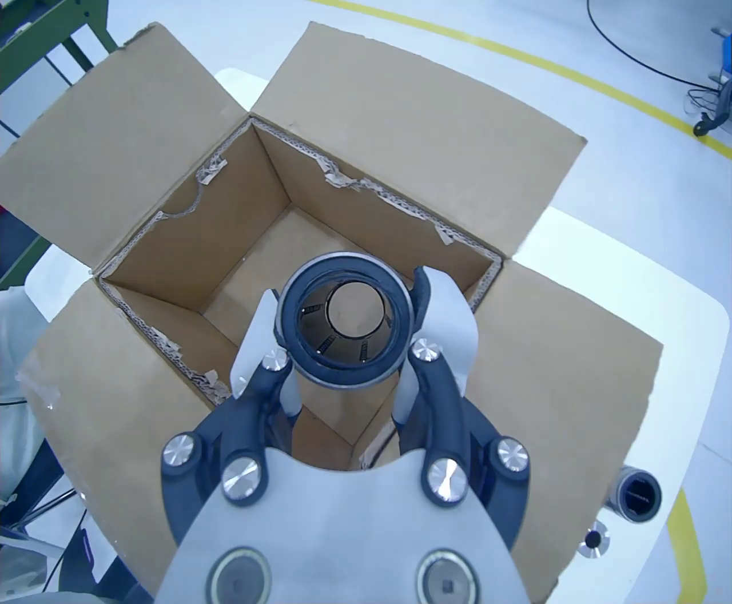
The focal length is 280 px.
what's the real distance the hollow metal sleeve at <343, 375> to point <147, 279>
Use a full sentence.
The segment joining the hollow metal sleeve at <343, 375> and point <147, 279> has a length of 30.5 cm.
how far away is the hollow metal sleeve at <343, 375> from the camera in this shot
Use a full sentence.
In this image, the depth of the hollow metal sleeve at <343, 375> is roughly 9.2 cm.
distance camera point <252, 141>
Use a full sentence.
Point <252, 141> appears at a camera distance of 30.2 cm.
